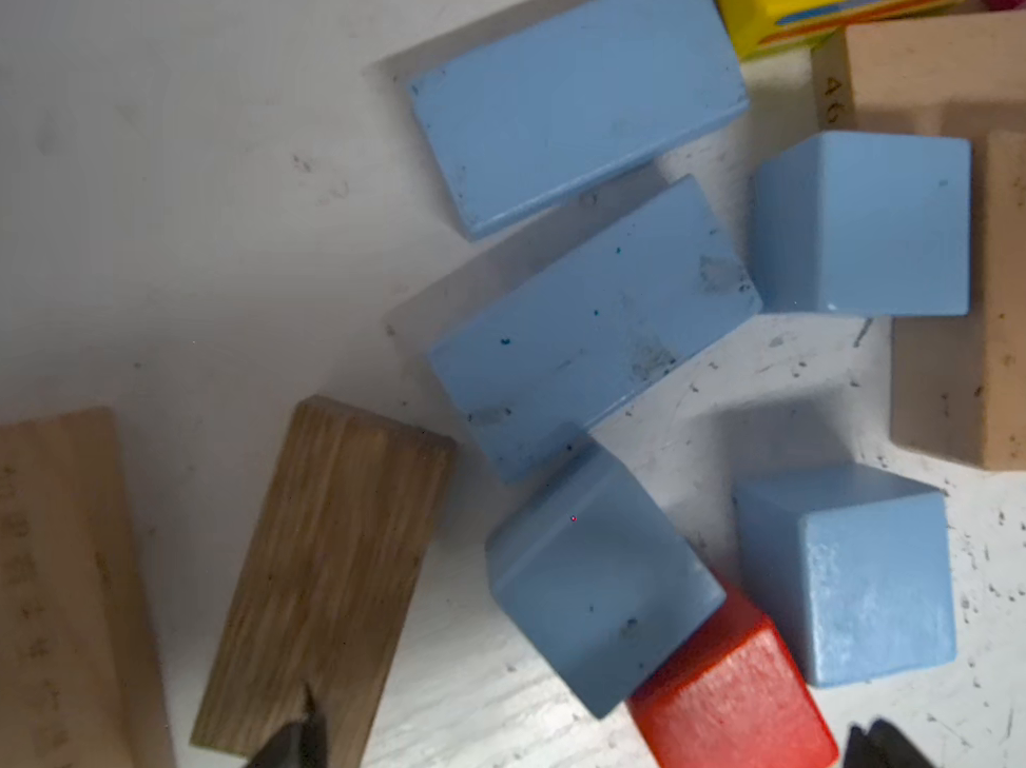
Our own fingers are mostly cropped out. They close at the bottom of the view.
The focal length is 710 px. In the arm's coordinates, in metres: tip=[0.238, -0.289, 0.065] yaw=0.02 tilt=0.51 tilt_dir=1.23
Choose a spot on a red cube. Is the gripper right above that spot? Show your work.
Red cube: pixel (735, 722)
Spot straight below the gripper: (554, 675)
Offset right in the picture ~ 0.032 m
Offset up in the picture ~ -0.011 m
Picture right, in the arm's axes = (cos(yaw), sin(yaw)) = (cos(0.02), sin(0.02)) = (1.000, 0.020)
Picture up, in the arm's axes = (-sin(yaw), cos(yaw)) = (-0.020, 1.000)
Move = offset right * picture right + offset up * picture up = 0.032 * (1.000, 0.020) + (-0.011) * (-0.020, 1.000) = (0.032, -0.010) m
New position = tip + move = (0.238, -0.289) + (0.032, -0.010) = (0.270, -0.299) m
Length of the move = sqrt(0.032**2 + (-0.010)**2) = 0.034 m
Lined up (within 0.02 m)? 0.034 >= 0.02, so no
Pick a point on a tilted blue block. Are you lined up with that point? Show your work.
Tilted blue block: pixel (598, 579)
Spot straight below the gripper: (554, 675)
Offset right in the picture ~ 0.007 m
Offset up in the picture ~ 0.015 m
Picture right, in the arm's axes = (cos(yaw), sin(yaw)) = (cos(0.02), sin(0.02)) = (1.000, 0.020)
Picture up, in the arm's axes = (-sin(yaw), cos(yaw)) = (-0.020, 1.000)
Move = offset right * picture right + offset up * picture up = 0.007 * (1.000, 0.020) + 0.015 * (-0.020, 1.000) = (0.007, 0.015) m
New position = tip + move = (0.238, -0.289) + (0.007, 0.015) = (0.245, -0.274) m
Length of the move = sqrt(0.007**2 + 0.015**2) = 0.017 m
Lined up (within 0.02 m)? 0.017 < 0.02, so yes
